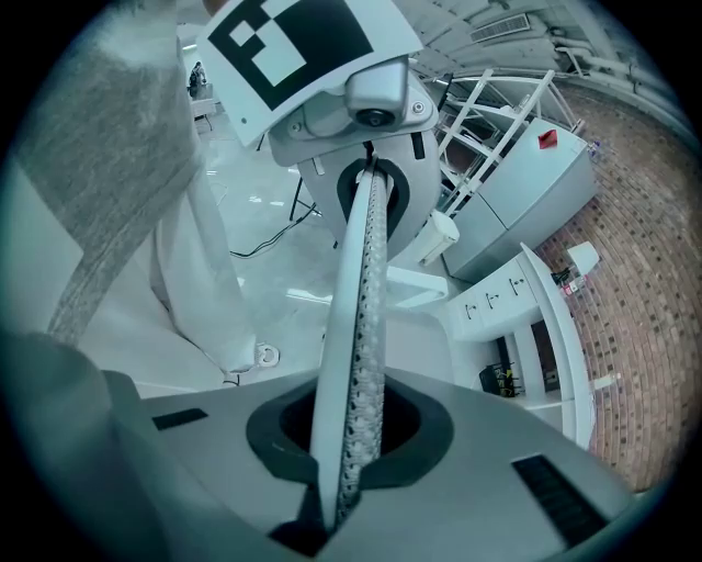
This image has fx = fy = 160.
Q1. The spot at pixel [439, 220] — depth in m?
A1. ~1.19 m

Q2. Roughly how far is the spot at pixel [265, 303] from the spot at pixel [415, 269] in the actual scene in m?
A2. ~1.16 m

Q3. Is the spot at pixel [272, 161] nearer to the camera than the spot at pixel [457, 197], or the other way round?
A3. The spot at pixel [457, 197]

